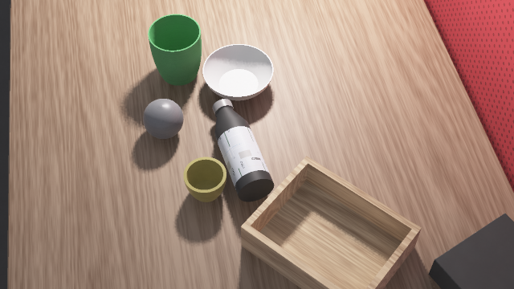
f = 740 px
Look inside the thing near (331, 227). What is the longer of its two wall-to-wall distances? Roughly 6.6 in
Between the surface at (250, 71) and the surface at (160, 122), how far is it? Roughly 7.7 in
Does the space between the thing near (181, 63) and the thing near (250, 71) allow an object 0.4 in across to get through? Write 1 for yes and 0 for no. 0
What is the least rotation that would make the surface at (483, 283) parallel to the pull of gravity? Roughly 90 deg
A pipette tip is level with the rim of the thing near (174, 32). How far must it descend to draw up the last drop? Roughly 3.2 in
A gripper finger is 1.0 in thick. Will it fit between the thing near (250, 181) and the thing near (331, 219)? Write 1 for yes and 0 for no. 0
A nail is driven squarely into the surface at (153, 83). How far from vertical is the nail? Roughly 0 deg
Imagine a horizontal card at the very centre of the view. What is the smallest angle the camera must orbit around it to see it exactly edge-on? Roughly 54 deg
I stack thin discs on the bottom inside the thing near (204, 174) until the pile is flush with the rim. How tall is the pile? Roughly 1.5 in
